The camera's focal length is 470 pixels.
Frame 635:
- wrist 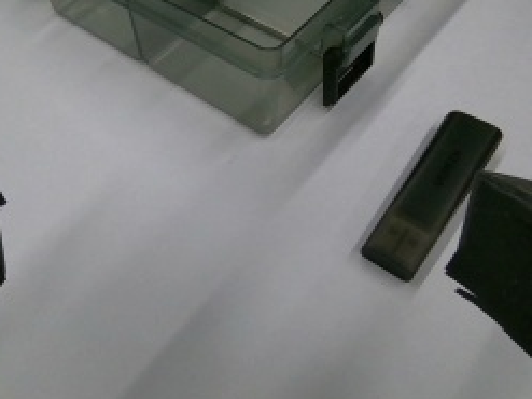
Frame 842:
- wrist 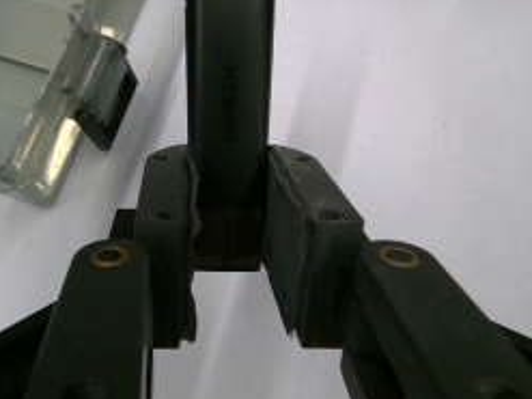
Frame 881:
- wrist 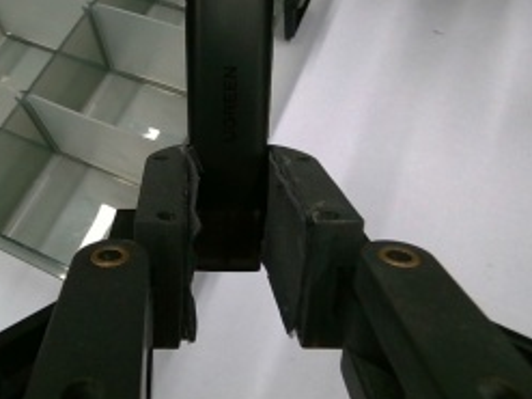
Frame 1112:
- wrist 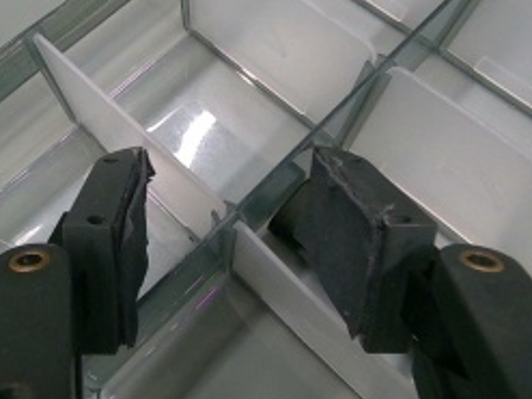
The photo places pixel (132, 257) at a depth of 8.0 cm.
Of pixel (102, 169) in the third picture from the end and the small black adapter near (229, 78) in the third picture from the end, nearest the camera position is the small black adapter near (229, 78) in the third picture from the end.
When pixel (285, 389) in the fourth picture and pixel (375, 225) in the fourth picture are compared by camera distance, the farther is pixel (285, 389) in the fourth picture.
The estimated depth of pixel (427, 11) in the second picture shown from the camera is 17.9 cm.
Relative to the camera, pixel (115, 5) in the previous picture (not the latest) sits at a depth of 19.5 cm.
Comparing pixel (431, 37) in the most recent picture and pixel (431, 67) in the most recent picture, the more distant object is pixel (431, 67) in the most recent picture.
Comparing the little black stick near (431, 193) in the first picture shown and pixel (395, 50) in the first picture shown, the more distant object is pixel (395, 50) in the first picture shown.
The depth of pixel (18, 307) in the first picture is 13.4 cm.
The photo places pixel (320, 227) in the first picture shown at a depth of 15.2 cm.
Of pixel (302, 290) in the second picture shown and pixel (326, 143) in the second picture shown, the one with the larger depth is pixel (326, 143) in the second picture shown.
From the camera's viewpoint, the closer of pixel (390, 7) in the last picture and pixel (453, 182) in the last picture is pixel (453, 182) in the last picture.
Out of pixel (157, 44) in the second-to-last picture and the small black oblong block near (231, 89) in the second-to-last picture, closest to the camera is the small black oblong block near (231, 89) in the second-to-last picture.
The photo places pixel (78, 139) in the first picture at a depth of 16.8 cm.
